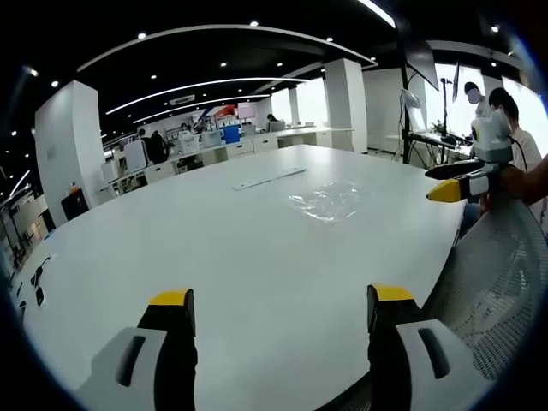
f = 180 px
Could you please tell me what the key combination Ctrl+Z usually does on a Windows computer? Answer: Undoes the last action
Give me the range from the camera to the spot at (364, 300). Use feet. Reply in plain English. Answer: The distance from the camera to the spot at (364, 300) is 0.6 feet.
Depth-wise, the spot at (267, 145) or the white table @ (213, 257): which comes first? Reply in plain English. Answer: For the spot at (267, 145) versus the white table @ (213, 257), closer to the camera is the white table @ (213, 257).
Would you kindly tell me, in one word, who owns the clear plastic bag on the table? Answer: Unknown
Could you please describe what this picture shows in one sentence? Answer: A wide-angle view from a gripper with yellow-tipped fingers shows a large white table with a clear plastic bag and a thin, flat strip on it, in an office-like room with a dark ceiling, bright lights, desks and people in the background.
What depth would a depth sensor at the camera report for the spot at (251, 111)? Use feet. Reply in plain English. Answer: The depth of the spot at (251, 111) is 16.1 feet.
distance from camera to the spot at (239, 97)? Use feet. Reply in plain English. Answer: From the viewpoint of this photo, the spot at (239, 97) is 19.3 feet away.
